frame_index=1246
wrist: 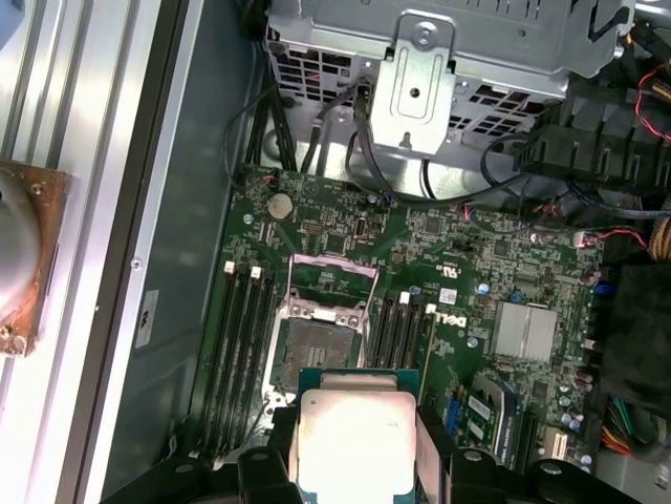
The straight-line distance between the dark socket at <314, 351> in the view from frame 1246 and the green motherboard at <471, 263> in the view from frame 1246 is 5.7 inches.
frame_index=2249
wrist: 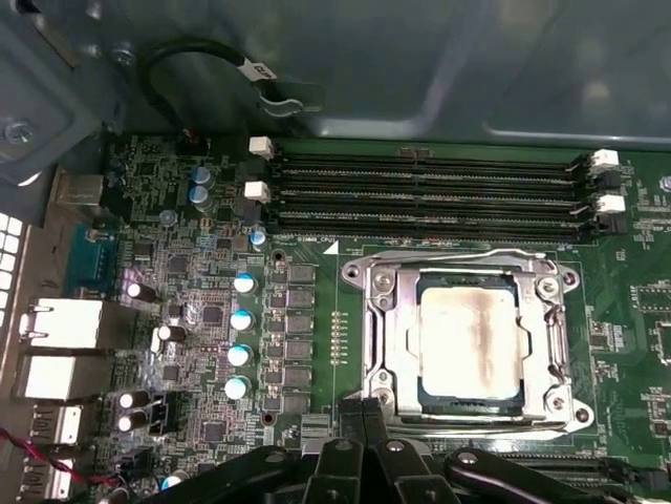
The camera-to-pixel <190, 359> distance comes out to 6.7 inches.
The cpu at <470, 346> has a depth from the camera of 6.5 inches.
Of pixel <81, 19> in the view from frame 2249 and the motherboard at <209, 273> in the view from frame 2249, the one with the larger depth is the motherboard at <209, 273> in the view from frame 2249.
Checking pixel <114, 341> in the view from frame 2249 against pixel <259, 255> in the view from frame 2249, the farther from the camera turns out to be pixel <259, 255> in the view from frame 2249.
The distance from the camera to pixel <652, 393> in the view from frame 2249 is 6.7 inches.
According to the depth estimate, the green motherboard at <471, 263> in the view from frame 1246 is 13.2 inches from the camera.
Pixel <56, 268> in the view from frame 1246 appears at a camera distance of 13.7 inches.
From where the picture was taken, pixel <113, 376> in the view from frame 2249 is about 6.6 inches away.
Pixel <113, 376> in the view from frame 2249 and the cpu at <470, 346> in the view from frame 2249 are 5.7 inches apart.
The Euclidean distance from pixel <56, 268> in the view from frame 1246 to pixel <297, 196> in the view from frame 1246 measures 8.5 inches.
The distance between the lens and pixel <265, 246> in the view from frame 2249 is 7.1 inches.
